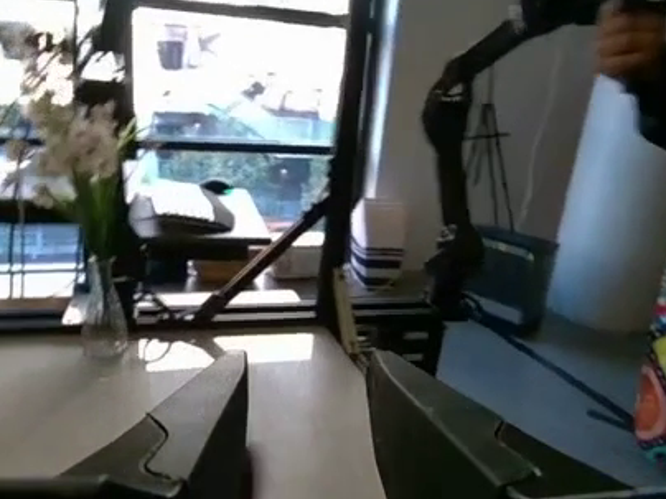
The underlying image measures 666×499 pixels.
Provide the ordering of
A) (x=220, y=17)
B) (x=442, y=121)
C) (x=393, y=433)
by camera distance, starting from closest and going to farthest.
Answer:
(x=393, y=433)
(x=442, y=121)
(x=220, y=17)

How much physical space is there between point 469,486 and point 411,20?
3.474 meters

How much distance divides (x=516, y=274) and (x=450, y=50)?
4.520 feet

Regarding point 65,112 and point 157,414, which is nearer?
point 157,414

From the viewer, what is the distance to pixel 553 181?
3.574m

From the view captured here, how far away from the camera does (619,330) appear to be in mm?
3369

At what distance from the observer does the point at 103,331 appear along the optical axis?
2.430ft

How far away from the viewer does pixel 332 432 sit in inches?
25.19

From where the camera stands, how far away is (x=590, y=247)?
3333mm

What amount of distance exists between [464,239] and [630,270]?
103.27 inches

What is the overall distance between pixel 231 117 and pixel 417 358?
2.693 meters

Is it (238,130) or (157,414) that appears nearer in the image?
(157,414)

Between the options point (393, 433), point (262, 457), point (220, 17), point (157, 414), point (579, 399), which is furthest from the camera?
point (220, 17)

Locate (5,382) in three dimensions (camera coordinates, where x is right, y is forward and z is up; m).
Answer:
(-0.416, 0.624, -0.170)

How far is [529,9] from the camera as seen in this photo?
0.829 meters

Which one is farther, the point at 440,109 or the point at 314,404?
the point at 440,109

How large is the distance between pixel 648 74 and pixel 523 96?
2937mm

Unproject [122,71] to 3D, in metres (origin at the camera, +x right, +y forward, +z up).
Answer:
(-0.295, 0.728, 0.251)

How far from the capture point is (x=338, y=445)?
617 mm

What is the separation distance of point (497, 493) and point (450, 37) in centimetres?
353.0

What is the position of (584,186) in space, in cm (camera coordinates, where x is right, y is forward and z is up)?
(145.7, 335.9, 36.2)

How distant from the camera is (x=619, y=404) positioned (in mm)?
2711

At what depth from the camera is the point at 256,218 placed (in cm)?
133.5
